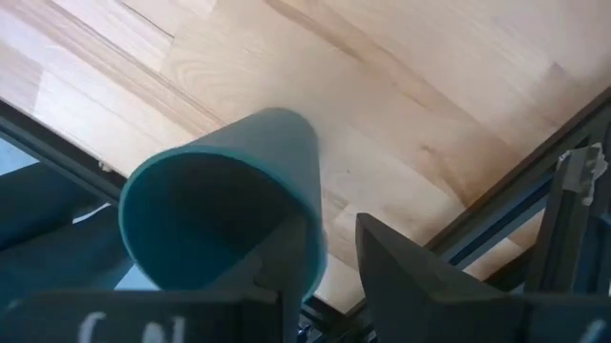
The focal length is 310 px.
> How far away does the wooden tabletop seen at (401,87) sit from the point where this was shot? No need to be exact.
Approximately 0.19 meters.
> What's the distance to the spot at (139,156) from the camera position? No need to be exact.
Approximately 0.24 meters.
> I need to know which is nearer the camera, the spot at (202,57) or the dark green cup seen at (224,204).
The dark green cup seen at (224,204).
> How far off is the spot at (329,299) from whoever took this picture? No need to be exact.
Approximately 0.27 meters.
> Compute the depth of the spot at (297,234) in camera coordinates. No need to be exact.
Approximately 0.08 meters.
